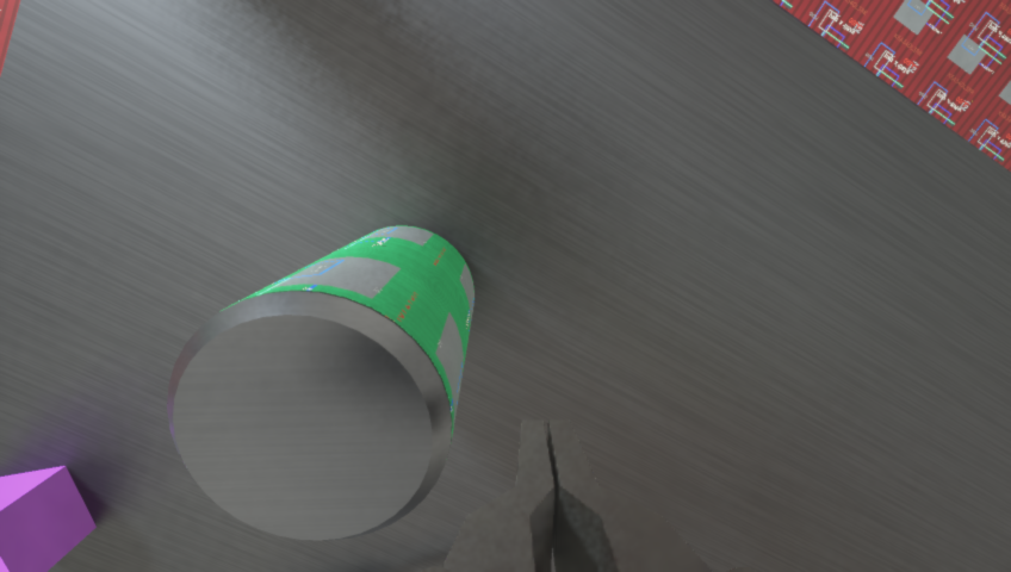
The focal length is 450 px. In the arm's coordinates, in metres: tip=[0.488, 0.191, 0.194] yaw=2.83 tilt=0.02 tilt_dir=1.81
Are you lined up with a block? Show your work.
Block: at (39, 520)
Spot straight below the gripper: (518, 301)
Offset right in the picture: about -0.239 m
Offset up in the picture: about -0.109 m
Picture right, in the arm's axes = (cos(yaw), sin(yaw)) = (cos(2.83), sin(2.83)) = (-0.952, 0.307)
Picture up, in the arm's axes = (-sin(yaw), cos(yaw)) = (-0.307, -0.952)
Move = offset right * picture right + offset up * picture up = -0.239 * (-0.952, 0.307) + (-0.109) * (-0.307, -0.952) = (0.261, 0.030) m
New position = tip + move = (0.488, 0.191) + (0.261, 0.030) = (0.749, 0.221) m
Length of the move = sqrt(0.261^2 + 0.030^2) = 0.263 m
Lined up (within 0.02 m)? 0.263 >= 0.02, so no
